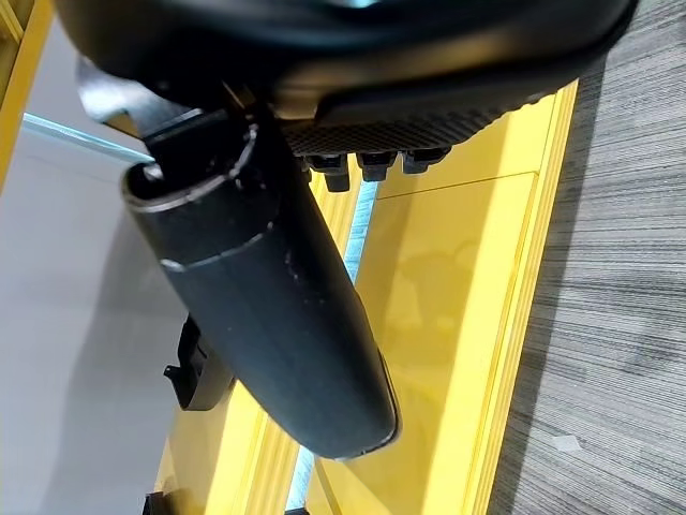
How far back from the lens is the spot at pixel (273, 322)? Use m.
About 0.06 metres from the camera.
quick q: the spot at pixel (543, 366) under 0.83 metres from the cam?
yes
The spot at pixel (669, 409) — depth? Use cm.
I'd estimate 47 centimetres.
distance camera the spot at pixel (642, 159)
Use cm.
57 centimetres from the camera.
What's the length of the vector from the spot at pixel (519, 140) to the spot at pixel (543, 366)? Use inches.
Approximately 17 inches.
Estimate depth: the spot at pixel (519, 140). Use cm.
I'd say 55 centimetres.
